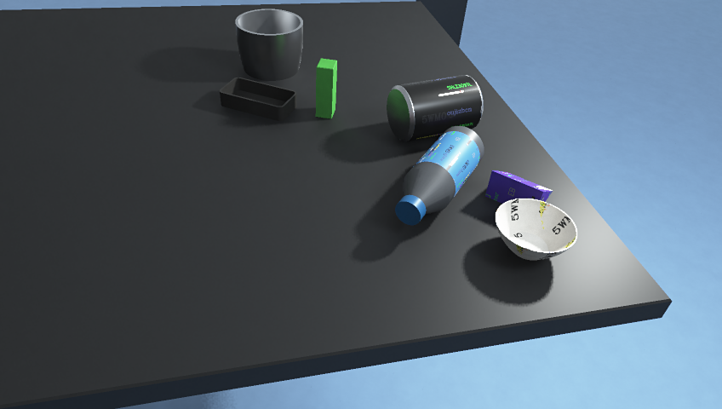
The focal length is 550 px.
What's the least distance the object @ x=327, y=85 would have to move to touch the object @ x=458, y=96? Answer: 7 cm
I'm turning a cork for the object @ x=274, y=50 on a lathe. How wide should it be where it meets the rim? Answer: 9 cm
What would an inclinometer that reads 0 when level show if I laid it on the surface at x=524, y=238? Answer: 0°
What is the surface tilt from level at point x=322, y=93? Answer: 90°
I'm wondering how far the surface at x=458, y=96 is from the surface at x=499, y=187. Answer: 14 cm
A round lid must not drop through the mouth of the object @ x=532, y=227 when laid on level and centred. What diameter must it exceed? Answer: 8 cm
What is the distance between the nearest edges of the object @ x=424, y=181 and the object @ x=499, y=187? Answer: 2 cm
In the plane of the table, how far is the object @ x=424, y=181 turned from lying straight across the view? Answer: 60°
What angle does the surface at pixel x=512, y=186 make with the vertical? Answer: 0°
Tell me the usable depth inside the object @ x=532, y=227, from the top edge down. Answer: 3 cm
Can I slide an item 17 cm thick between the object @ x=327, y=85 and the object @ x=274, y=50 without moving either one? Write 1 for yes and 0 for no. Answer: 0
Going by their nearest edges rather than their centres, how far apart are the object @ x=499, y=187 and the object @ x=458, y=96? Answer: 8 cm
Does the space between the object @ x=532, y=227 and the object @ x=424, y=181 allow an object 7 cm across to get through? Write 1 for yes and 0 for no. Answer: 0
